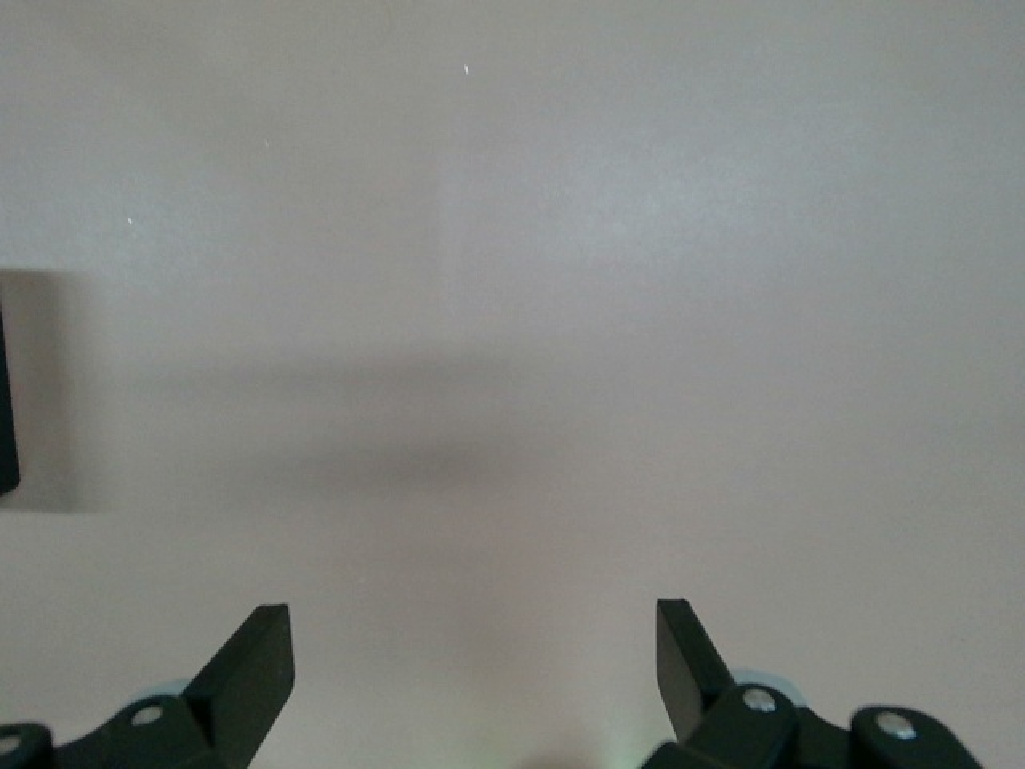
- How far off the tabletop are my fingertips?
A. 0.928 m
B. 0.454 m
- B. 0.454 m
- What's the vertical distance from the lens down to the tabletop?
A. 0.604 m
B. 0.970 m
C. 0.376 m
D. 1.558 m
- A. 0.604 m
